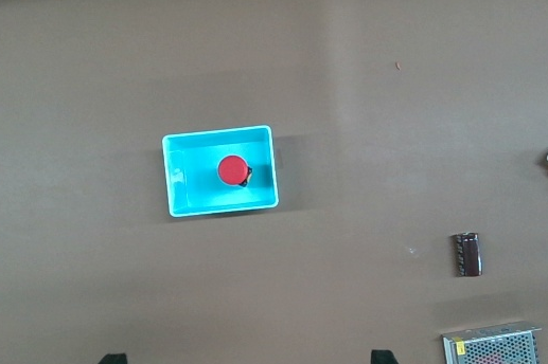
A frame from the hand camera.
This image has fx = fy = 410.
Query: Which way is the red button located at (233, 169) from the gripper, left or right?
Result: Left for the red button located at (233, 169).
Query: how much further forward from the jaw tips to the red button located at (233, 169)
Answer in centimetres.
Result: Around 36.8 centimetres to go.
